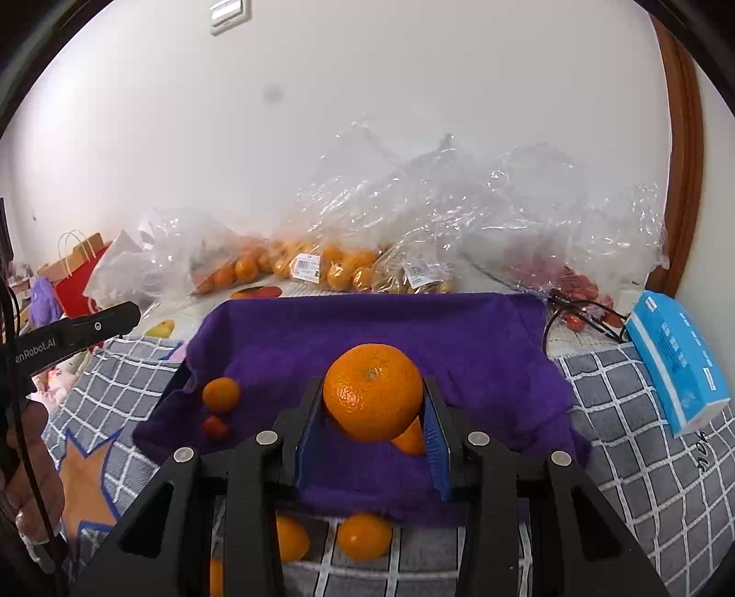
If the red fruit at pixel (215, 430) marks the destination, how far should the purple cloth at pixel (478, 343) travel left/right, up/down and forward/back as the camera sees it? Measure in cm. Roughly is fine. 23 left; 6 down; 8 back
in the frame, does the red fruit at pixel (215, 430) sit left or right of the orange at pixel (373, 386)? left
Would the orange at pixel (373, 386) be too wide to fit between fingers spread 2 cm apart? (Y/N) Y
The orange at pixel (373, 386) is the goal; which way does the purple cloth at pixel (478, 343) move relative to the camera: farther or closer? closer
